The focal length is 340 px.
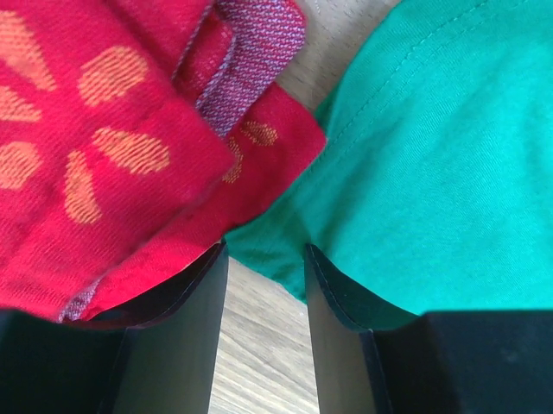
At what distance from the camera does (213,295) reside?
0.379 ft

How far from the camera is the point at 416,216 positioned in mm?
139

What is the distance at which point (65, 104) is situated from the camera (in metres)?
0.065

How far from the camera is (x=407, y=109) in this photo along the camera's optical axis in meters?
0.116

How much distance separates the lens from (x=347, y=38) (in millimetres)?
107

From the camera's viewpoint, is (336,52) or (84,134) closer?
(84,134)

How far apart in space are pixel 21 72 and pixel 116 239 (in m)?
0.038

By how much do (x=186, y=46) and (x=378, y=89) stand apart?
2.51 inches

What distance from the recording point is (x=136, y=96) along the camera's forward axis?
67 mm

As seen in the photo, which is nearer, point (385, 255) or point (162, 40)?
point (162, 40)

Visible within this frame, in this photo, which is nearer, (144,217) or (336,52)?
(144,217)

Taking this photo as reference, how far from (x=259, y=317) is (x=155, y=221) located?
0.402ft

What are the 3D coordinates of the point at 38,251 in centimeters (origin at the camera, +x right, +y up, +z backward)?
(-5.9, -1.0, -8.2)

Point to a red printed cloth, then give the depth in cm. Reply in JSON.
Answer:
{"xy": [104, 147], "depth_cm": 6.9}

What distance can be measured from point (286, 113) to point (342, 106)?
0.020 metres

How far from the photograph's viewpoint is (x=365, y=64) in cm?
10.8

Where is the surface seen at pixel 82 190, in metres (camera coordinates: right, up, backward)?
(-0.042, 0.005, -0.073)

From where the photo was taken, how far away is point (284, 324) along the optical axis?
7.28 inches
